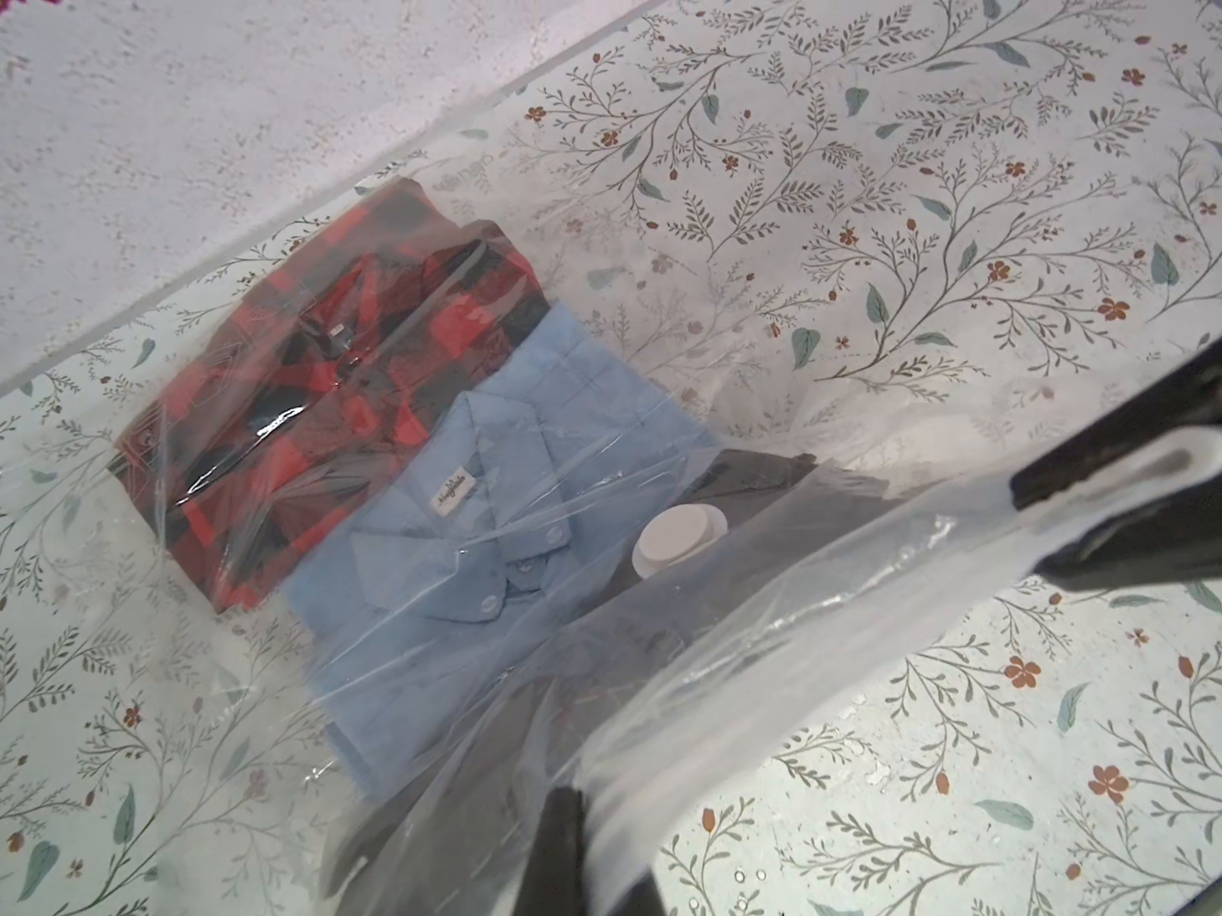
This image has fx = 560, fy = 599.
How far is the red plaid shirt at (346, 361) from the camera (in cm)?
41.5
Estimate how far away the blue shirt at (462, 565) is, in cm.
36.2
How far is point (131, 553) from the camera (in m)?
0.417
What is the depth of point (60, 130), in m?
0.382
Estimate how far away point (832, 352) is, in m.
0.395
